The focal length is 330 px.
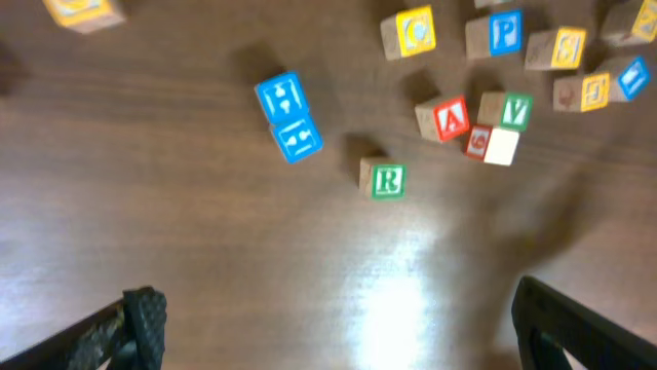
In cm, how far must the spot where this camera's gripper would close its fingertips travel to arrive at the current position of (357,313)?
27.6

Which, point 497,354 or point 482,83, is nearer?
point 482,83

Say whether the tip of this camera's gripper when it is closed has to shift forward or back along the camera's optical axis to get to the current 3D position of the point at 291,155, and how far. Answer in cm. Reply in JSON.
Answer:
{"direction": "forward", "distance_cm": 16.4}

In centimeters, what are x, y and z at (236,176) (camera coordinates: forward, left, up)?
(28.2, 7.8, 0.9)

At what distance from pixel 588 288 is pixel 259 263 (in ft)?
1.41

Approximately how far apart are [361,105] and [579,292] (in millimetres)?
391

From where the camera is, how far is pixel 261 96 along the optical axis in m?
0.24

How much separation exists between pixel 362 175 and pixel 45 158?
245mm

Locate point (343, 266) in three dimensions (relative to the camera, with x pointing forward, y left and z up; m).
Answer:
(0.332, -0.015, -0.079)

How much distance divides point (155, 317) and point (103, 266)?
233mm

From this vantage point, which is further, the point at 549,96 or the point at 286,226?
the point at 549,96

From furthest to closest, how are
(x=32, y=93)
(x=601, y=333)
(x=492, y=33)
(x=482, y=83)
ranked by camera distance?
(x=482, y=83) > (x=492, y=33) > (x=32, y=93) > (x=601, y=333)

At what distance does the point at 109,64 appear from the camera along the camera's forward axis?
0.783ft

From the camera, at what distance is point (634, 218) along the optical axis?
16.62 inches

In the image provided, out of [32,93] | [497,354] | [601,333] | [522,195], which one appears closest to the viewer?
[601,333]

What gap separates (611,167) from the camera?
38.9cm

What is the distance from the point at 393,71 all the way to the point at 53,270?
0.33m

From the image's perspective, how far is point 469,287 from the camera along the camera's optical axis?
1.248 ft

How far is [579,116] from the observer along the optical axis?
358 millimetres

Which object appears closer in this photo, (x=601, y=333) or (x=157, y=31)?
(x=601, y=333)

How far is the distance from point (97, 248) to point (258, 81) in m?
0.19

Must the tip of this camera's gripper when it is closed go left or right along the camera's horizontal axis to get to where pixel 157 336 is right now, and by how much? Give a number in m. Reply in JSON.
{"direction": "left", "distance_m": 0.045}

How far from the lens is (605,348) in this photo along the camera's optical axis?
0.06 m

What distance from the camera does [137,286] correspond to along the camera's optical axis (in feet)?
0.93

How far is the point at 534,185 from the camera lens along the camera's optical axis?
1.205 ft

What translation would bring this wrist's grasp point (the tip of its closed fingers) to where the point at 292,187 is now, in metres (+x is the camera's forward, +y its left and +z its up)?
(0.202, 0.032, 0.033)

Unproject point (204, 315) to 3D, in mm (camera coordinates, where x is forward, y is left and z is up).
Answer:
(307, 115, -119)
